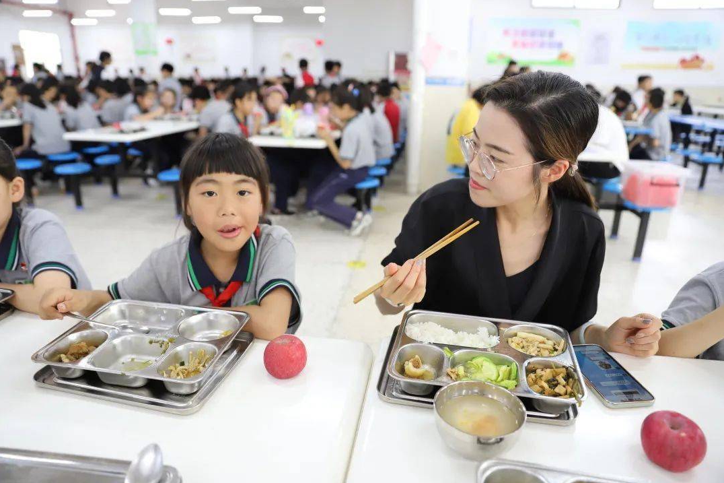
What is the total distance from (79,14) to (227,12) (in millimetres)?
5278

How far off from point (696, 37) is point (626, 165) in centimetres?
821

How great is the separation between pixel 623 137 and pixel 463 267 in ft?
11.6

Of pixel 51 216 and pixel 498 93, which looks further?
pixel 51 216

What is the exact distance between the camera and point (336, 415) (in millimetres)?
918

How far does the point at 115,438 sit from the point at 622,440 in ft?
3.11

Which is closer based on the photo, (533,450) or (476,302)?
(533,450)

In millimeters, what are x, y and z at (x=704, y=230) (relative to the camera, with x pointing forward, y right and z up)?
(4746, 3530, 111)

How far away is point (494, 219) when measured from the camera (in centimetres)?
142

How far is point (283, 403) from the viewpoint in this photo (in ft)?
3.13

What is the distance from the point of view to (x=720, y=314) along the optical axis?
1149 millimetres

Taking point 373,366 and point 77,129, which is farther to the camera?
point 77,129

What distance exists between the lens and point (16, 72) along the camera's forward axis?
1165cm

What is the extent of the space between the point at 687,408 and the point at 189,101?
8031mm

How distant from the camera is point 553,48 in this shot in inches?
391

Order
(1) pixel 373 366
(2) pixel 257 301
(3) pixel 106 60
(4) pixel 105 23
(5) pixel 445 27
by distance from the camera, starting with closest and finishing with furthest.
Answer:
(1) pixel 373 366, (2) pixel 257 301, (5) pixel 445 27, (3) pixel 106 60, (4) pixel 105 23

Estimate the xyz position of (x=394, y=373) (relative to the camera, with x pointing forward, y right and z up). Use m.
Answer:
(0.96, 0.07, -0.27)

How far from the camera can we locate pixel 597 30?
9.74 metres

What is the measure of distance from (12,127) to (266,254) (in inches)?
231

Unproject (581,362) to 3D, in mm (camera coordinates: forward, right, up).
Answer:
(1128, 538, -295)

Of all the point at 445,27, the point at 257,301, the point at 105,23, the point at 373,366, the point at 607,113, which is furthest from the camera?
the point at 105,23

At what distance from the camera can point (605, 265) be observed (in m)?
3.76

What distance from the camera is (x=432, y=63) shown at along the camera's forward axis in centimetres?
566
